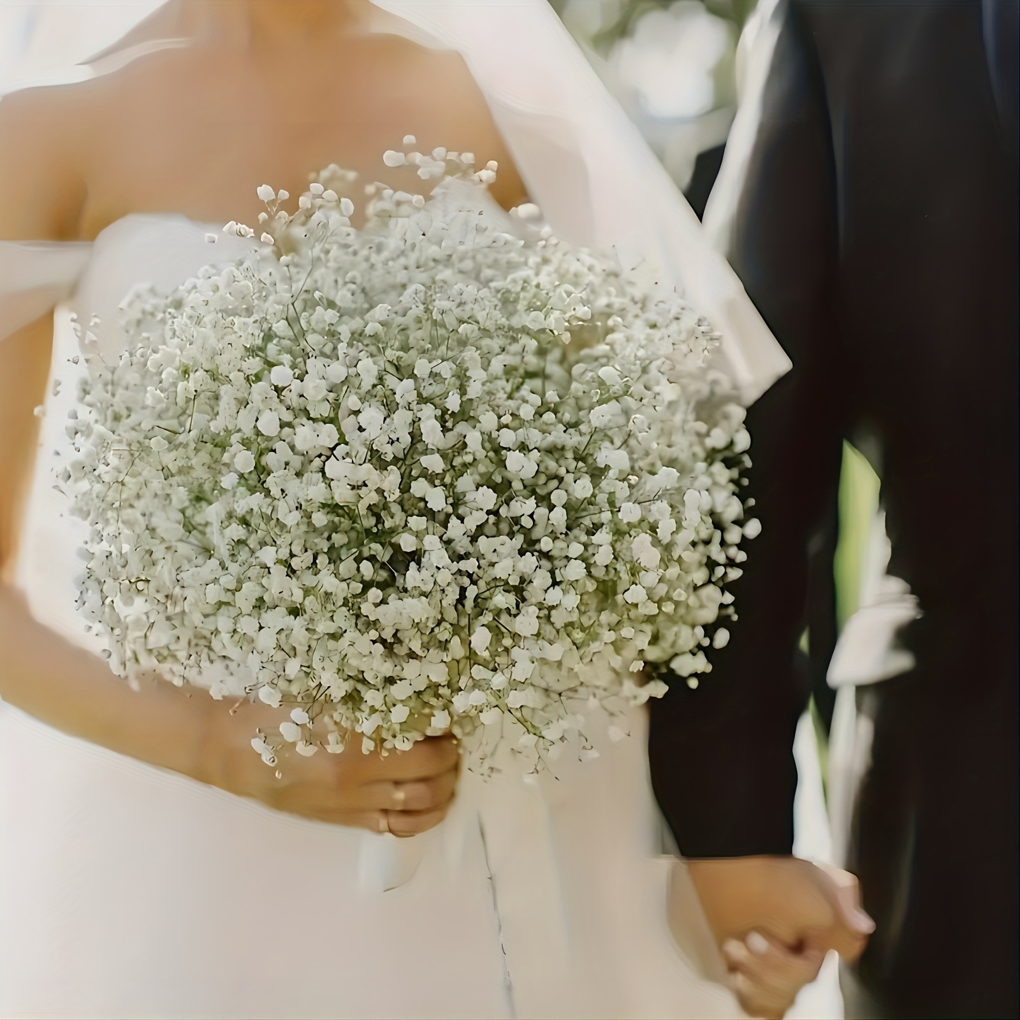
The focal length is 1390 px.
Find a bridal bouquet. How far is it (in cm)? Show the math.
Pixel: (412, 477)
Edge pixels: (65, 477), (744, 466)
Span in pixels = √((744 − 65)² + (477 − 466)²) = 679 px
True span ≈ 33.0 cm
Depth = focal length × true span / span in pixels = 1390 × 33.0 / 679 = 67.6 cm
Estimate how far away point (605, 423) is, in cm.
68.6
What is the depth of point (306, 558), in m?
0.656
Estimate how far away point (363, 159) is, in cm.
75.0
